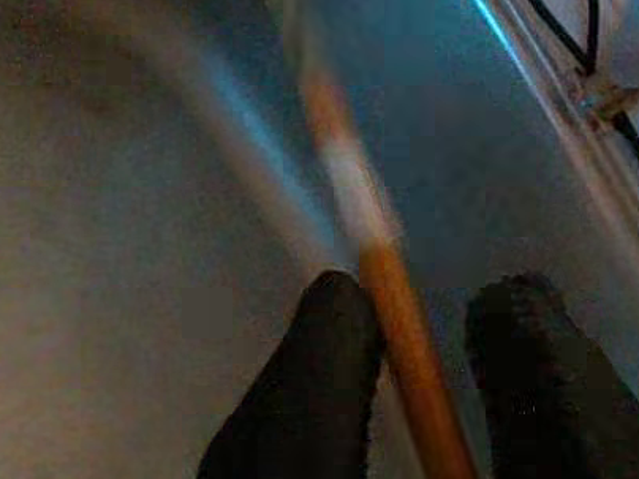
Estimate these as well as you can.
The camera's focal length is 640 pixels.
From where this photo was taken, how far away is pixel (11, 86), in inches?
12.1
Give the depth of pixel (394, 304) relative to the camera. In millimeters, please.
101
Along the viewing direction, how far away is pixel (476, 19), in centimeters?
32.2
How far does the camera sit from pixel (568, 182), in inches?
12.8
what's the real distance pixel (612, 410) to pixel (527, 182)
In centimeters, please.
28.4
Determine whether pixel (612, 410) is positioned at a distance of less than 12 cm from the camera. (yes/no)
yes
